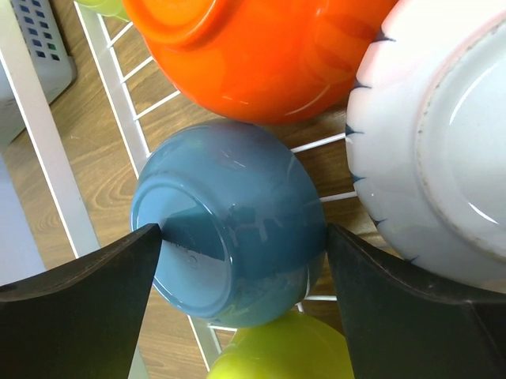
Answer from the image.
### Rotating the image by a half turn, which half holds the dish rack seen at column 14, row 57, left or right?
Right.

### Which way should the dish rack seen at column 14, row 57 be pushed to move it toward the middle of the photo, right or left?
Right.

